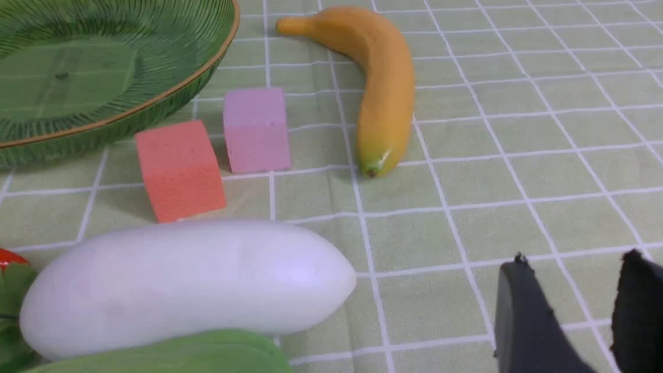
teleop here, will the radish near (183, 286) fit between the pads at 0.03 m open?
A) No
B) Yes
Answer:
A
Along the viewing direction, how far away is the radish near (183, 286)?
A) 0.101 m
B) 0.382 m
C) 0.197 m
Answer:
C
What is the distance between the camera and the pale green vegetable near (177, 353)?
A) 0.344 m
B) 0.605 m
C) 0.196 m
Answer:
C
